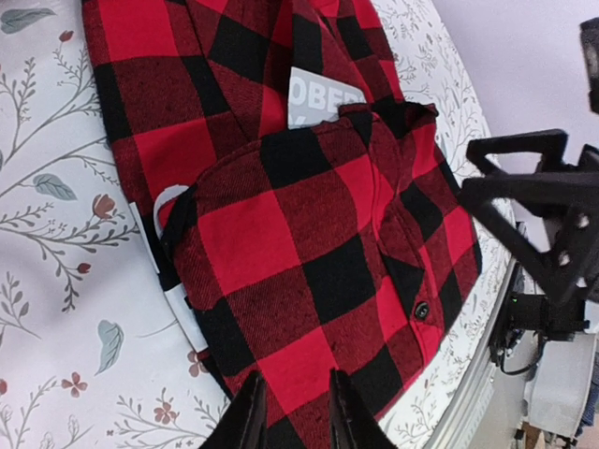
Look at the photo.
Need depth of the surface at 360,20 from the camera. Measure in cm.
Estimated at 24.6 cm.

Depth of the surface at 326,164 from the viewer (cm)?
The depth is 16.2 cm.

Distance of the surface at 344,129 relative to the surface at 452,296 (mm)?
Just about 158 mm.

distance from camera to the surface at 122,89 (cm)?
Looks like 12.2 cm.

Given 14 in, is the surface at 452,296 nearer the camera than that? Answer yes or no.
Yes

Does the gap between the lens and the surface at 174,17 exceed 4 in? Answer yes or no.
Yes

